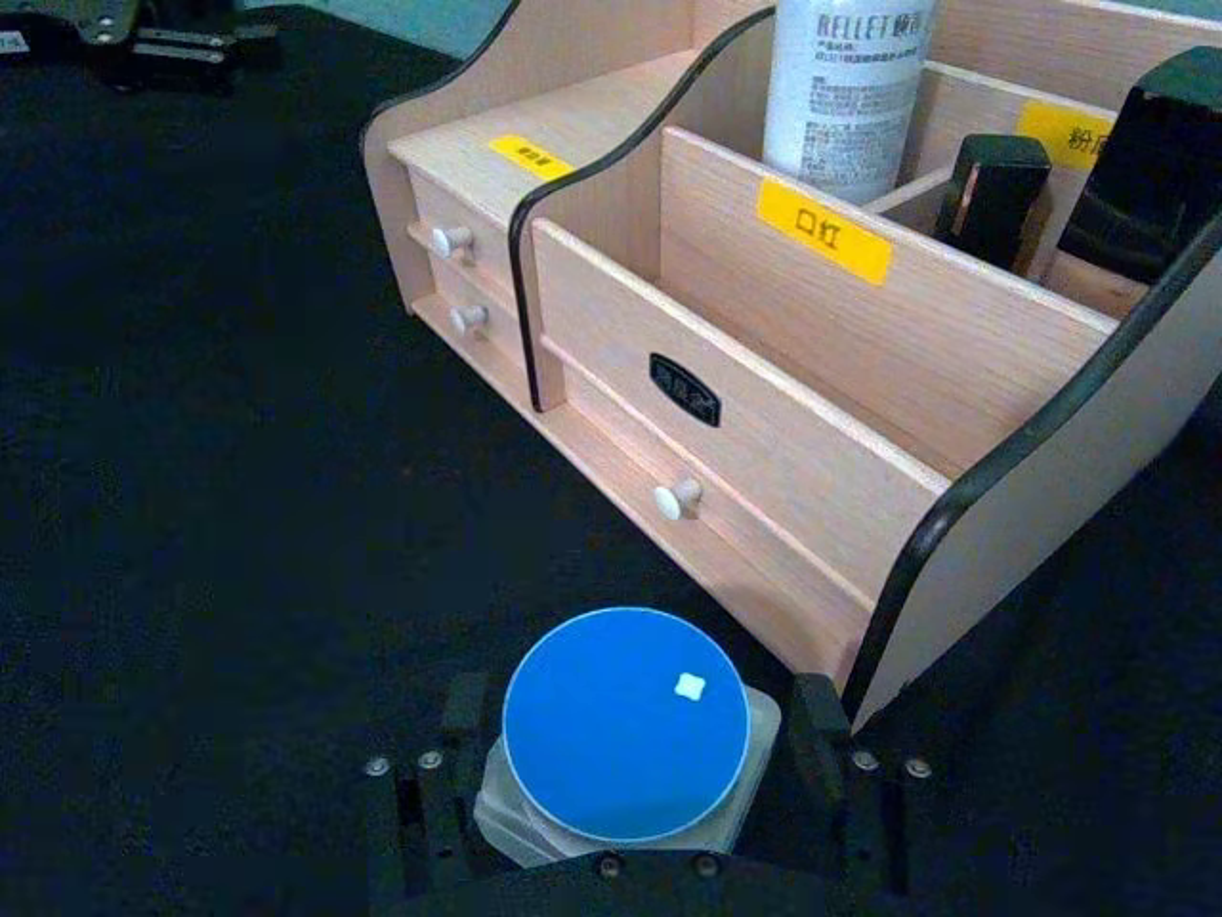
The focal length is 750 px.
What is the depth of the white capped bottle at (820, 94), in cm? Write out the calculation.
Physical size ≈ 4.4 cm
Opposite edges: (767, 89), (915, 104)
Size in pixels = sqrt((915 - 767)^2 + (104 - 89)^2) = 149 px
Depth = focal length * physical size / size in pixels = 750 * 4.4 / 149 = 22.1 cm
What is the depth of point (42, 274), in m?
0.412
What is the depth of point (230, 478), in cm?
29.6
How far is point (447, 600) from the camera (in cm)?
25.3
